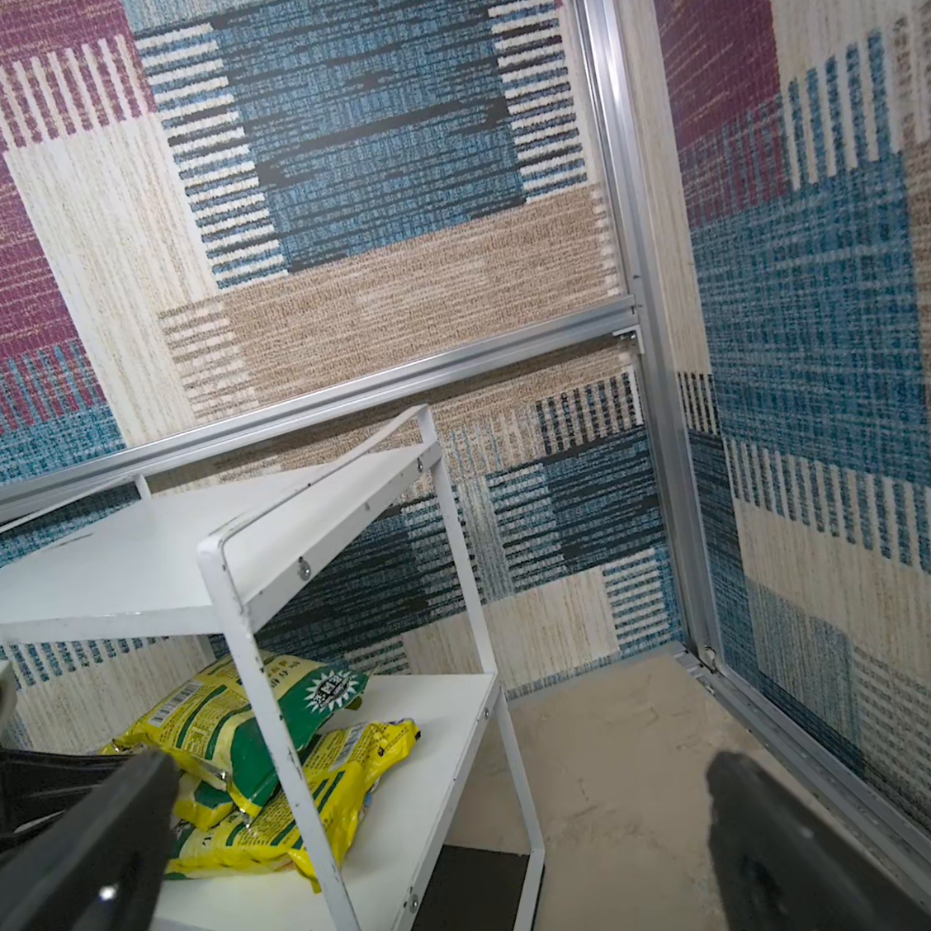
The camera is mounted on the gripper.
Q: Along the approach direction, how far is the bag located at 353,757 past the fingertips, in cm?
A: 16.0
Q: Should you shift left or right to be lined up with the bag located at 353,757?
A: left
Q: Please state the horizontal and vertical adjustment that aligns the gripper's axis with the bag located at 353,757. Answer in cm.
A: left 5.3; down 19.8
